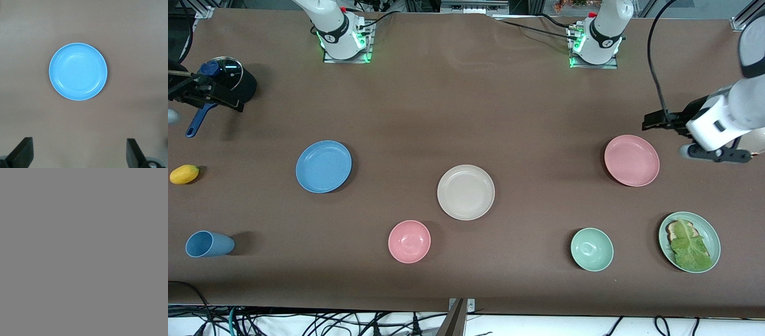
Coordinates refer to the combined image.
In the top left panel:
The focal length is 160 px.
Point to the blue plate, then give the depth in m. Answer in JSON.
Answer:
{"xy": [78, 71], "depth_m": 0.556}

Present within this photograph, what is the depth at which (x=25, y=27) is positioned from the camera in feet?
1.773

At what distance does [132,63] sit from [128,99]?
0.427 ft

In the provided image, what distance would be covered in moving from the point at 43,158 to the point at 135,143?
0.612m

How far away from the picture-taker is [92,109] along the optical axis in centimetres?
59.0

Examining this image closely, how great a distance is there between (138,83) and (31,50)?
390mm

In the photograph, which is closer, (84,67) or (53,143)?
(84,67)

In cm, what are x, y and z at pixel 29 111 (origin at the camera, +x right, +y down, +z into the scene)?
(-20.5, 10.2, 60.8)

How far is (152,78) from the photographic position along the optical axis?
54.9 cm

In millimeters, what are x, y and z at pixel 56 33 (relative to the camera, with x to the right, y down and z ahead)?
(-92, -168, 538)

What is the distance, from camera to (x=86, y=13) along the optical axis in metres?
0.516

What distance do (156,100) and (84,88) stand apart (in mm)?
266

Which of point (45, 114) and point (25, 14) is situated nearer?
point (25, 14)

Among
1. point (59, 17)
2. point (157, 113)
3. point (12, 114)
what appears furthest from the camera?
point (12, 114)

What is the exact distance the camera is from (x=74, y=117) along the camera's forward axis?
602 millimetres

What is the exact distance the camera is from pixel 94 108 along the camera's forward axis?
589 millimetres

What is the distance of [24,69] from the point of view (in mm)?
573

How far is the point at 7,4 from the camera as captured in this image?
52.8cm
